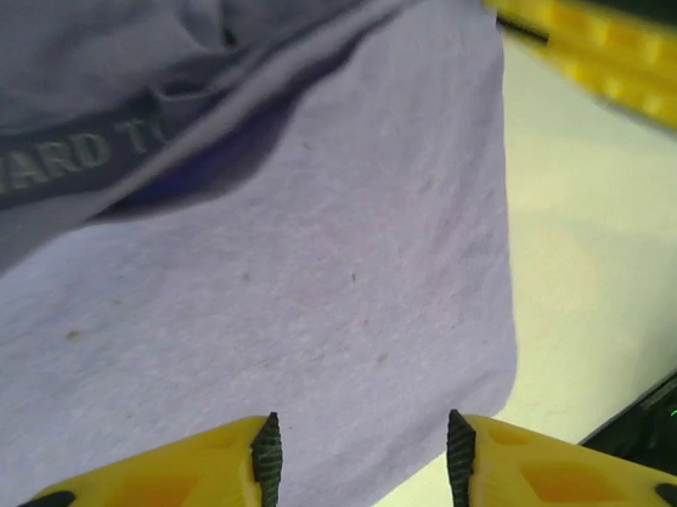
What is the depth value of pixel x=120, y=411?

I'd estimate 15.6 centimeters.

What is the depth value of the fabric at x=332, y=275?

I'd estimate 18.0 centimeters.

What is the depth value of pixel x=660, y=27?

I'd estimate 8.1 centimeters.

What is the depth value of pixel x=62, y=378?

I'd estimate 14.5 centimeters.

What is the depth value of pixel x=514, y=440?

I'd estimate 7.6 centimeters.

